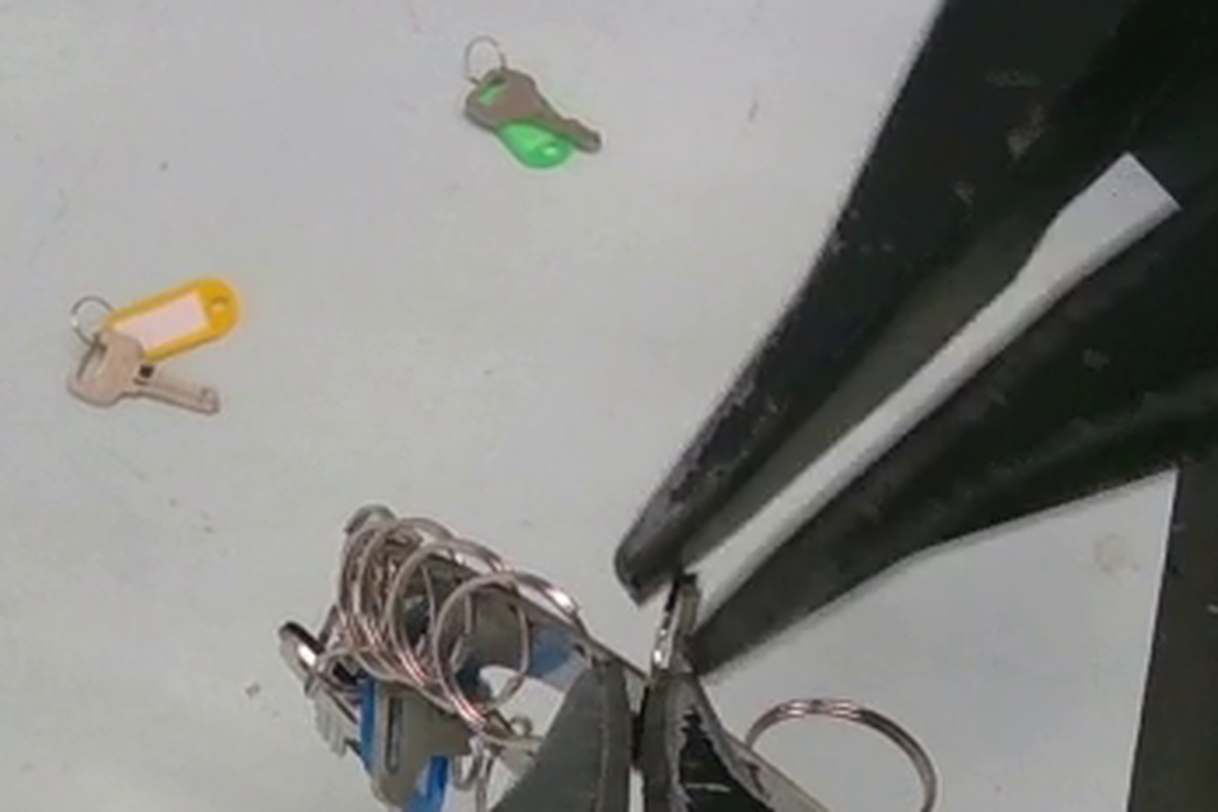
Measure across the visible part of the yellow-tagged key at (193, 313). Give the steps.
Physical size ≈ 3.7 cm
Opposite edges: (130, 337), (235, 299)
Apparent size = √((235 - 130)² + (337 - 299)²) = 112 px
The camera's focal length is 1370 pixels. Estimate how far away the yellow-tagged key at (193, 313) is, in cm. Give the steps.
Distance from the camera = focal length · physical size / apparent size = 1370 · 3.7 / 112 = 45.3 cm
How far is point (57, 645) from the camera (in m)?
0.413
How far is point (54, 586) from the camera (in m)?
0.422
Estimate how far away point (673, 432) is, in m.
0.435
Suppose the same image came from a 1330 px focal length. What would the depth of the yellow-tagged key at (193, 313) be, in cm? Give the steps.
Distance from the camera = focal length · physical size / apparent size = 1330 · 3.7 / 112 = 43.9 cm
